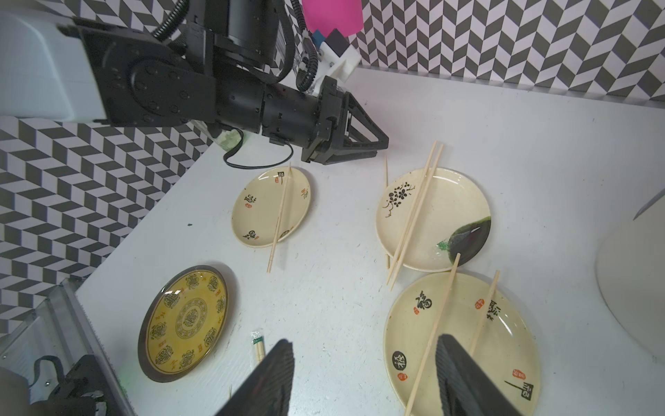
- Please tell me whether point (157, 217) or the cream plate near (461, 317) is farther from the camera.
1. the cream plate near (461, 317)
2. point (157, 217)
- 2
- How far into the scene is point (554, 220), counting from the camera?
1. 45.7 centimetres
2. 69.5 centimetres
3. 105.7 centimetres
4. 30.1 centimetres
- 4
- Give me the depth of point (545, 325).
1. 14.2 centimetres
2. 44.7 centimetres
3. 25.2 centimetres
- 3
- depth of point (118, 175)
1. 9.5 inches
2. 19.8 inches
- 2
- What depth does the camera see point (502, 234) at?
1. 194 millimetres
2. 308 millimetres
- 2
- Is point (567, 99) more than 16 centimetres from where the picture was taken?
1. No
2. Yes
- 2
